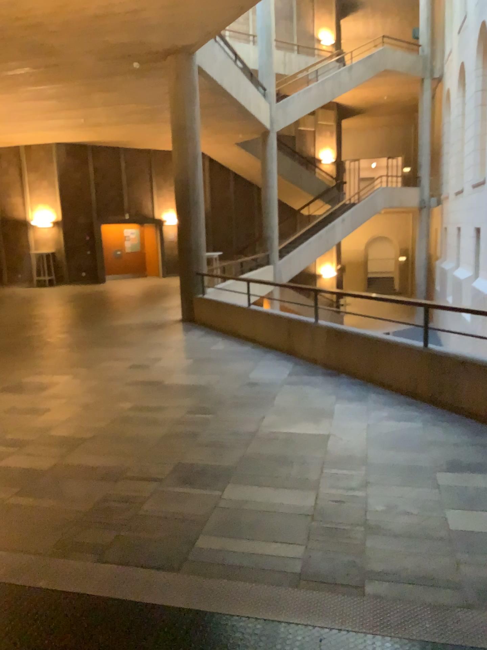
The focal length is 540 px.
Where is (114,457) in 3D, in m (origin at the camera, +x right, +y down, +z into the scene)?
(-0.96, 1.04, 4.05)

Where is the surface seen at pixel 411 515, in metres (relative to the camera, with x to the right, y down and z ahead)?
(0.97, 1.14, 3.13)

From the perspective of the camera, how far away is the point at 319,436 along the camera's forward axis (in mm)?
4344

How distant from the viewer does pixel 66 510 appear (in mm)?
3299

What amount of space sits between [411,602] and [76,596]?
1.51 metres

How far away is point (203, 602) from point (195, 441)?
6.34ft

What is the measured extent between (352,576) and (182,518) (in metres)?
1.05

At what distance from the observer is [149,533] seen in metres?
3.02

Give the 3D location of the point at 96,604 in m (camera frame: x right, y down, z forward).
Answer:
(-0.66, 1.29, 2.44)

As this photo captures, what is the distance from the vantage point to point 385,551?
2801mm

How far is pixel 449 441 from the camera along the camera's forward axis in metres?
4.17

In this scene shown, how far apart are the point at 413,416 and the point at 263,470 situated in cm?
164

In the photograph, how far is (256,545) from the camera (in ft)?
9.47

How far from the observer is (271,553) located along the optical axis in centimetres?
281

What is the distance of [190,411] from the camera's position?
498 centimetres

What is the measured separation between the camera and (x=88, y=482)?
144 inches
